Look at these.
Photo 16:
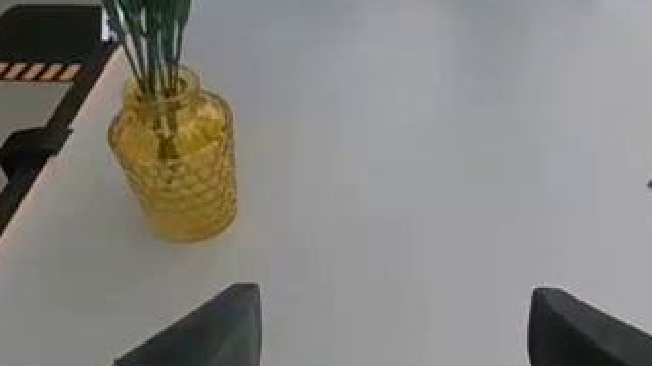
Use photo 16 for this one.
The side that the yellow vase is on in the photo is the left.
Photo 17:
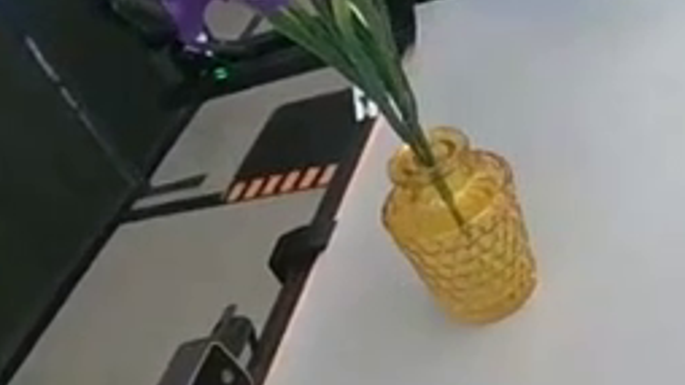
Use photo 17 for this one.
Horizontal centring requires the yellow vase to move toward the left.
